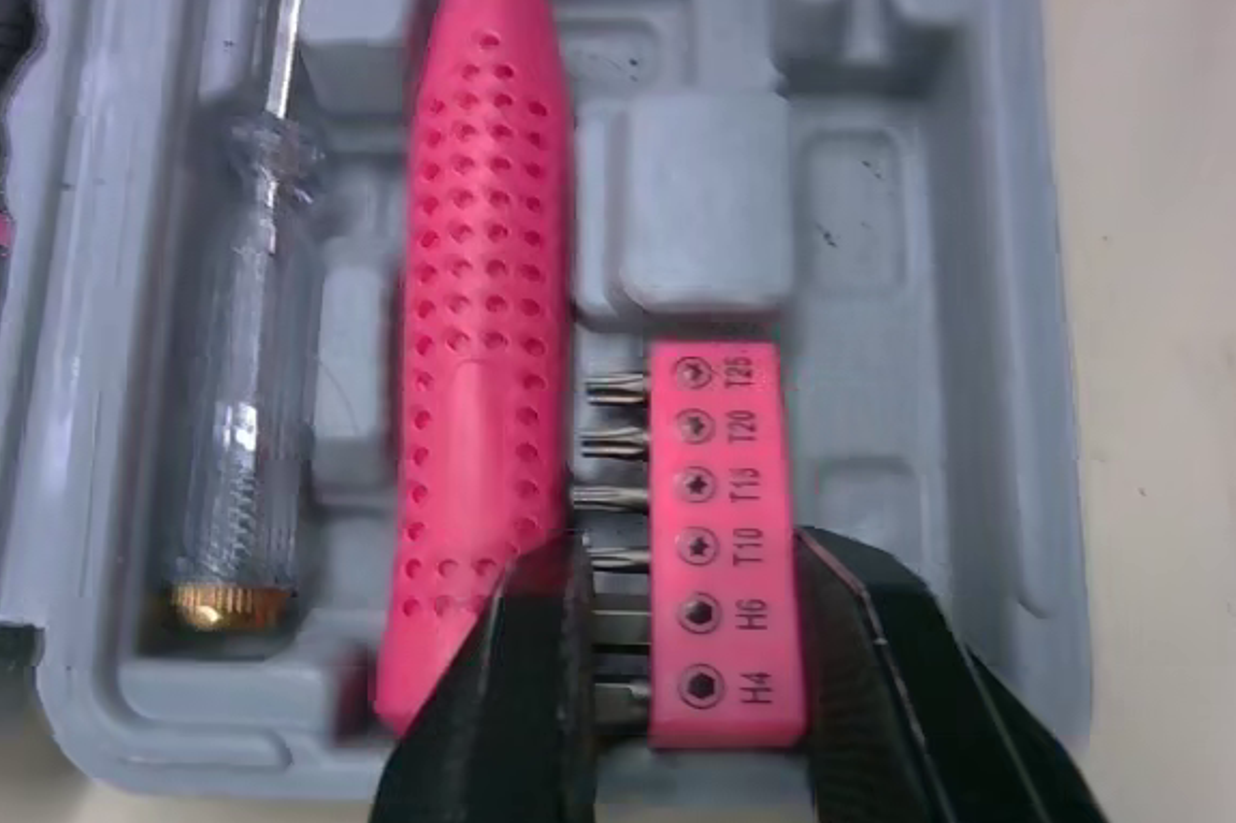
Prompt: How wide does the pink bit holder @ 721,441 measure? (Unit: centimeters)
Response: Around 1.5 cm

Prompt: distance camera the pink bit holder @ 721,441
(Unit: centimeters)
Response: Around 9.7 cm

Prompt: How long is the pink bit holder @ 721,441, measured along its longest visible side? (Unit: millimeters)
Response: Around 47 mm

